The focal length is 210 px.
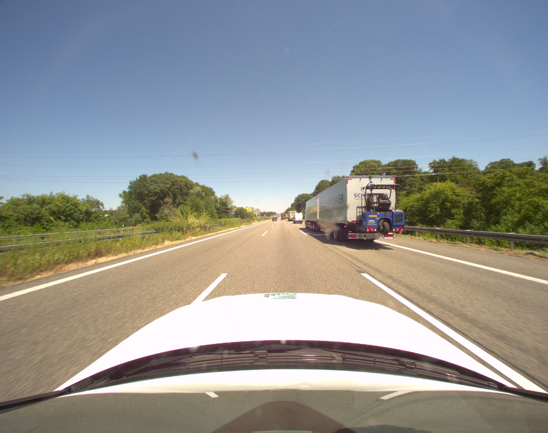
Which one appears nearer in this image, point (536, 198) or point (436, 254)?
point (436, 254)

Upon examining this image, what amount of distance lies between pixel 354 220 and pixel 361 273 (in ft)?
14.7

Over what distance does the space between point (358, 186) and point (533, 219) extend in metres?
9.65

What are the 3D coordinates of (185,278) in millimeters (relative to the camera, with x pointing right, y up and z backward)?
(-2377, -1600, -5279)

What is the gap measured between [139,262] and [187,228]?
1026 cm

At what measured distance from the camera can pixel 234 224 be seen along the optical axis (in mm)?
33370

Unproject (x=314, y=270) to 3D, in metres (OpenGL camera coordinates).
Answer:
(1.03, -1.54, -5.73)

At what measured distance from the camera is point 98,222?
109ft

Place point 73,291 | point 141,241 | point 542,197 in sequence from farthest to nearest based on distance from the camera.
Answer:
point 542,197 → point 141,241 → point 73,291

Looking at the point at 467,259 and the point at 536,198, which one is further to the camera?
the point at 536,198

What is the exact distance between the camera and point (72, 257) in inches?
275

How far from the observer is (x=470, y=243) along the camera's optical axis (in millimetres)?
10594

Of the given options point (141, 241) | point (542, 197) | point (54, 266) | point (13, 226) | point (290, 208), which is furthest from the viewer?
point (290, 208)

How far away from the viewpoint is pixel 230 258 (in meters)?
7.72

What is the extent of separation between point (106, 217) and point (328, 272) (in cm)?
4329

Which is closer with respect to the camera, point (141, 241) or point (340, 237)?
point (141, 241)

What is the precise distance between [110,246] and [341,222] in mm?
11160

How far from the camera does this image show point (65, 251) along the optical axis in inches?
277

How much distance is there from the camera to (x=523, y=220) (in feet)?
35.4

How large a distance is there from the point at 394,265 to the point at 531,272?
3.28 metres

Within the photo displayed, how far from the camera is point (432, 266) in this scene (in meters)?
6.19

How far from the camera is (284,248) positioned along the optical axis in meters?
10.0

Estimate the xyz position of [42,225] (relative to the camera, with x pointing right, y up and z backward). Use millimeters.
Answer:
(-30287, -1310, -26421)
